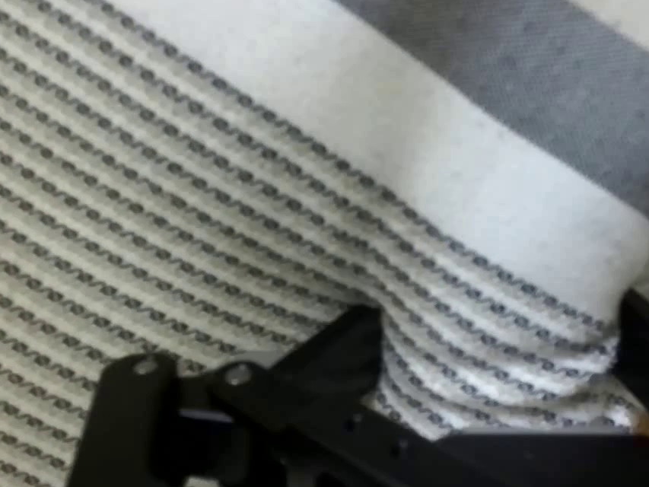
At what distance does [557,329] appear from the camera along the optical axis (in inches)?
4.65

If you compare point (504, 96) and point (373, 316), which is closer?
point (504, 96)

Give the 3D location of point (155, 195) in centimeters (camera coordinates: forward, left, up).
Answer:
(13.2, 3.9, 1.1)

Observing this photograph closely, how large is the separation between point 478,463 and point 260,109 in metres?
0.08

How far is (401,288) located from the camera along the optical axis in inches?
4.90

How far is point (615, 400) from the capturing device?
0.421 feet

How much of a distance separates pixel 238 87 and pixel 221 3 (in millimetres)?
17

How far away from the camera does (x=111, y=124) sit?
0.13 meters

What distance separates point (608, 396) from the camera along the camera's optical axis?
128 millimetres

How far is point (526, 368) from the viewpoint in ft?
0.40

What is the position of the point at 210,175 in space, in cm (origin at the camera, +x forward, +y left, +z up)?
(12.8, 2.5, 1.5)

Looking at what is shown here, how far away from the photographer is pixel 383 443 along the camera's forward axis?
0.283 ft

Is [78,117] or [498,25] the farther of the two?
[78,117]

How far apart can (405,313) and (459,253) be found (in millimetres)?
20

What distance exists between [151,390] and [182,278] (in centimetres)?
4.2

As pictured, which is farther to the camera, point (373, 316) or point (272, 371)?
point (373, 316)

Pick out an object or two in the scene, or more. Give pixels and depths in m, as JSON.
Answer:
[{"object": "gray pillow", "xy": [259, 192], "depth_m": 0.127}]

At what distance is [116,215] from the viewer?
0.445ft
